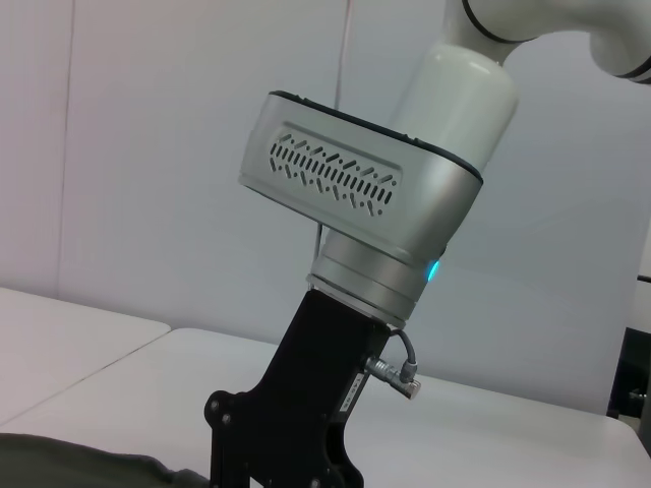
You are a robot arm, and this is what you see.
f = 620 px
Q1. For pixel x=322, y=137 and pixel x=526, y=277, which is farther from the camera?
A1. pixel x=526, y=277

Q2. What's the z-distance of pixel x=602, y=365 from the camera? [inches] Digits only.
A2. 30.5

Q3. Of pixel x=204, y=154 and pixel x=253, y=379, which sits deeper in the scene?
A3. pixel x=204, y=154

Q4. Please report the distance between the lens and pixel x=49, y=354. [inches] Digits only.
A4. 28.2

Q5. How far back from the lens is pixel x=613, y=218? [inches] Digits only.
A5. 29.4

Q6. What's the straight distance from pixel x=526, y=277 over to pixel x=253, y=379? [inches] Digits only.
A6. 14.1

